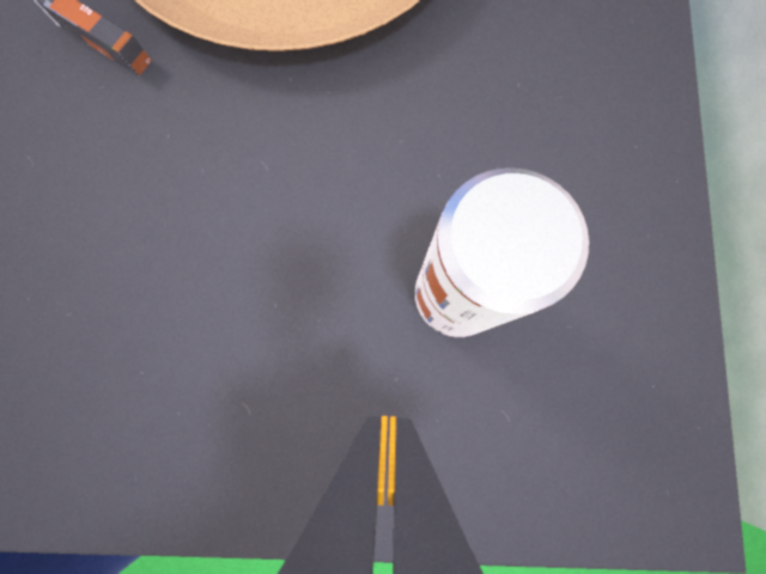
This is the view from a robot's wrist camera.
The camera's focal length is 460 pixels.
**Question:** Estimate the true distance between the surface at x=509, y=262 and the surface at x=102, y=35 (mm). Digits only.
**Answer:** 302

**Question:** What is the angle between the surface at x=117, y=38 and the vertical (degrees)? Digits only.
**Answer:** 89

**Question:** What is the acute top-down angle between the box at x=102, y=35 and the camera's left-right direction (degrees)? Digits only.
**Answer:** 33

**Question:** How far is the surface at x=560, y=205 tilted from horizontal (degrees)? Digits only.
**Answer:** 1

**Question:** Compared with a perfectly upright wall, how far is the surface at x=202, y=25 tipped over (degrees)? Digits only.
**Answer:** 54

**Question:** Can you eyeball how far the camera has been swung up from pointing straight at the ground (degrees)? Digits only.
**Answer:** 10

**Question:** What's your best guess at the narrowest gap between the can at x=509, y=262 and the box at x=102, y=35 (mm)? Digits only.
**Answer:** 236

